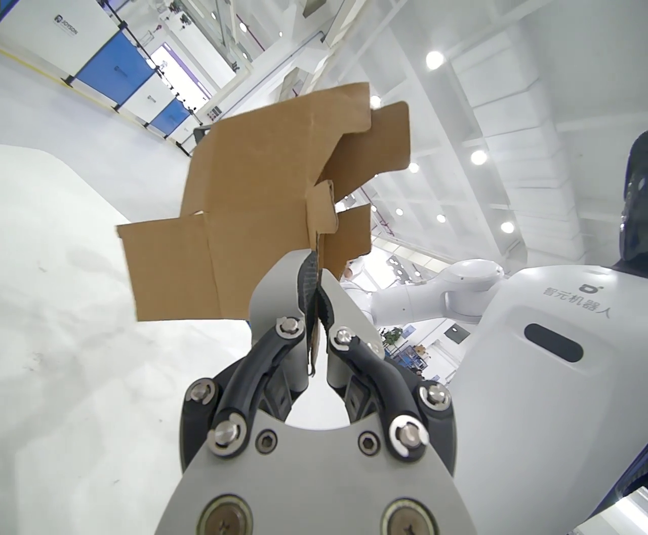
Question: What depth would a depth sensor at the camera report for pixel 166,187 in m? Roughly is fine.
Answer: 3.37

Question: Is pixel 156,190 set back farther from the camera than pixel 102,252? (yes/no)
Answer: Yes.

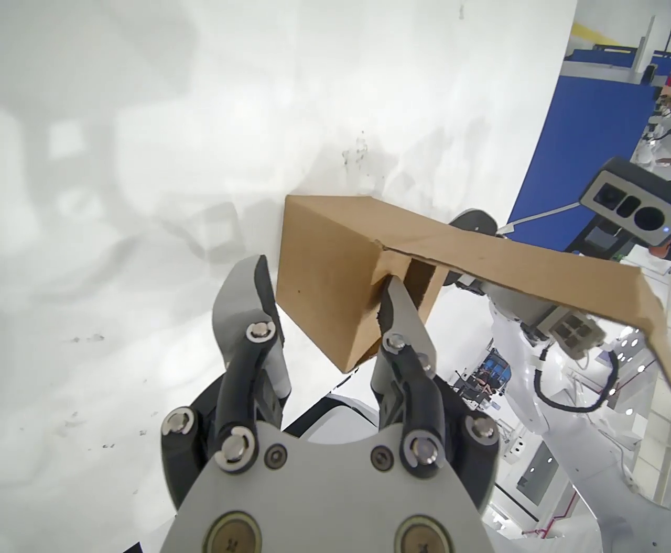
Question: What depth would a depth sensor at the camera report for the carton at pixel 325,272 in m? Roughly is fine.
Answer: 0.14

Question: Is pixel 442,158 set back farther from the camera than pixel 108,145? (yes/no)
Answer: Yes.

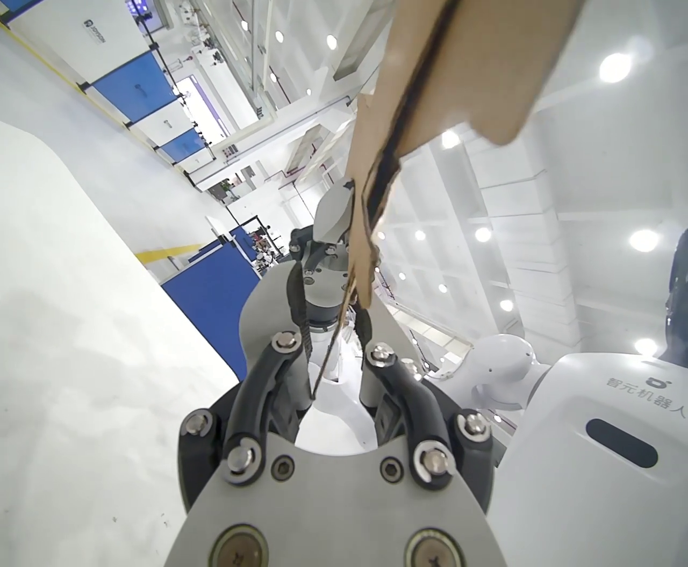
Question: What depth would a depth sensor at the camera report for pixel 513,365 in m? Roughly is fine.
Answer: 0.44

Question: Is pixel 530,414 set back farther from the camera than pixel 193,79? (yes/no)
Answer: No.

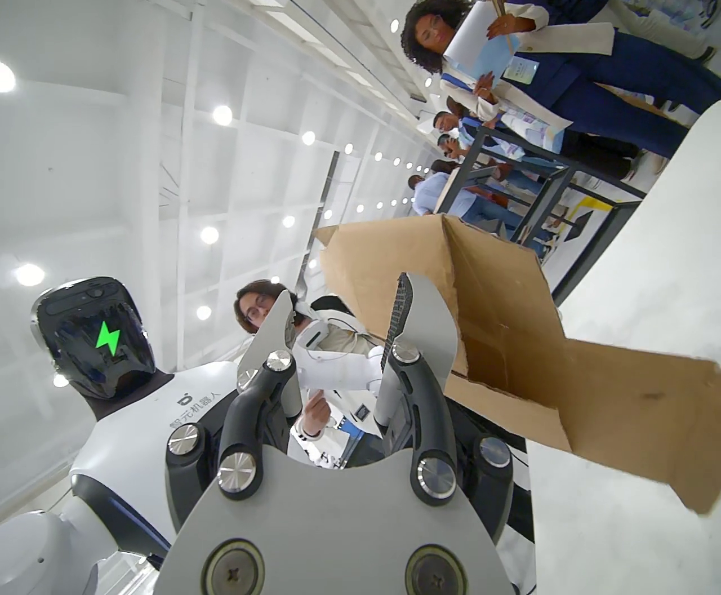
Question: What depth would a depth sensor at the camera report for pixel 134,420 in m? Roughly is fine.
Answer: 0.37

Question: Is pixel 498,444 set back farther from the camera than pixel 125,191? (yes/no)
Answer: No.

